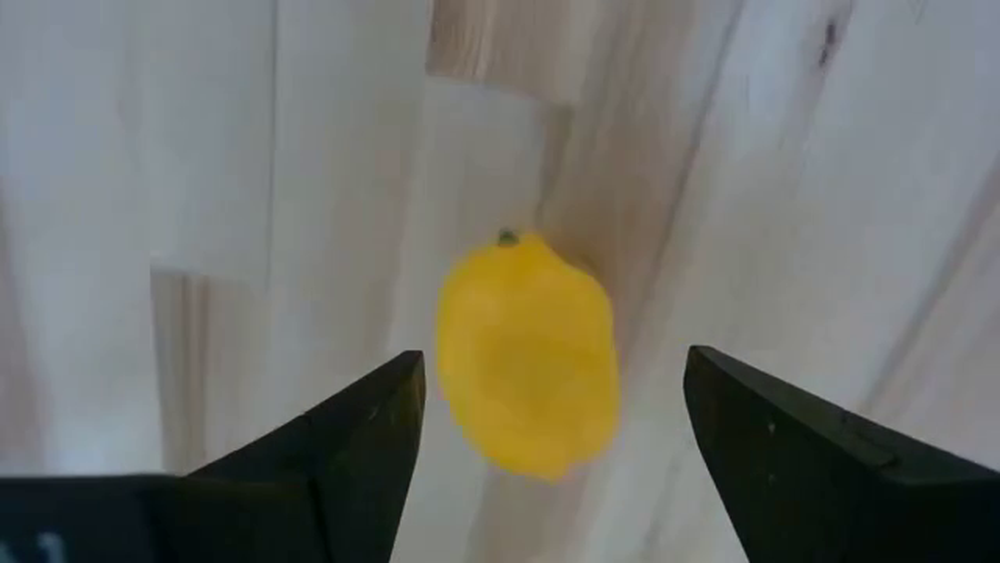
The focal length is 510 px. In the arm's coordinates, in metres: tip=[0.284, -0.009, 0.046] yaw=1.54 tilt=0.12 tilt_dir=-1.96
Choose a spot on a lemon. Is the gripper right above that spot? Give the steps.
Lemon: at (524, 352)
Spot straight below the gripper: (556, 336)
Gap right in the picture ≈ -0.007 m
Gap up in the picture ≈ -0.003 m
Picture right, in the arm's axes = (cos(yaw), sin(yaw)) = (cos(1.54), sin(1.54)) = (0.031, 1.000)
Picture up, in the arm's axes = (-sin(yaw), cos(yaw)) = (-1.000, 0.031)
Move = gap right × picture right + gap up × picture up = -0.007 × (0.031, 1.000) + (-0.003) × (-1.000, 0.031) = (0.003, -0.007) m
Target = tip + move = (0.284, -0.009) + (0.003, -0.007) = (0.287, -0.016) m
Distance to move = √(0.003² + (-0.007)²) = 0.008 m
Lined up (within 0.02 m)? 0.008 < 0.02, so yes
